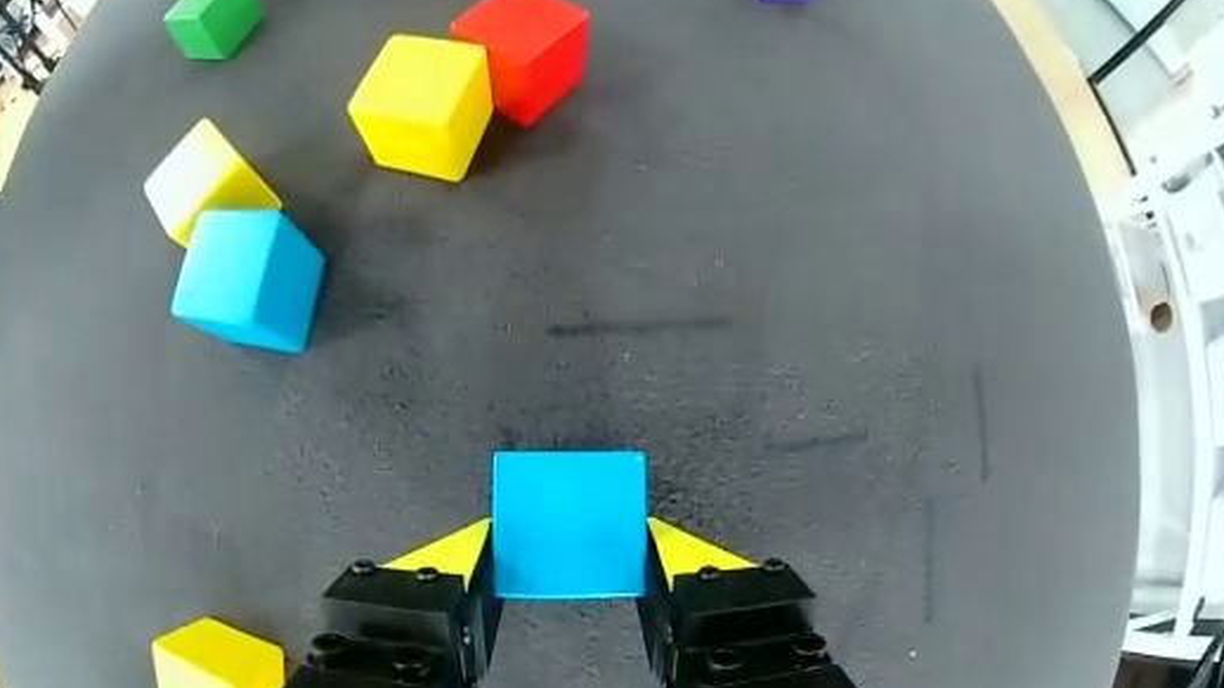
### Can you estimate how wide the blue cube actually is? Round it.
Around 3 cm.

### distance camera the blue cube
Round it.
Around 9 cm.

